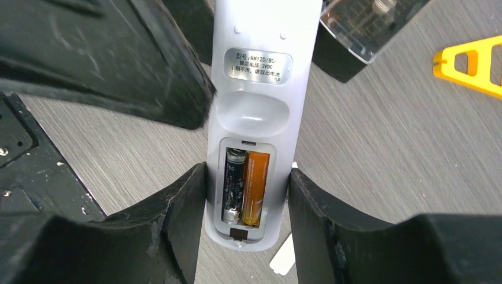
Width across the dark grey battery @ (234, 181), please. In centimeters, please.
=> 1.0 cm.
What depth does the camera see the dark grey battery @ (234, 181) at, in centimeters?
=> 13.0 cm.
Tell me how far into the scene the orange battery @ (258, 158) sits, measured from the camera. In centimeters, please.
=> 12.4 cm.
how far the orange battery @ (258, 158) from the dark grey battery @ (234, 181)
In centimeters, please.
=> 1.9 cm.
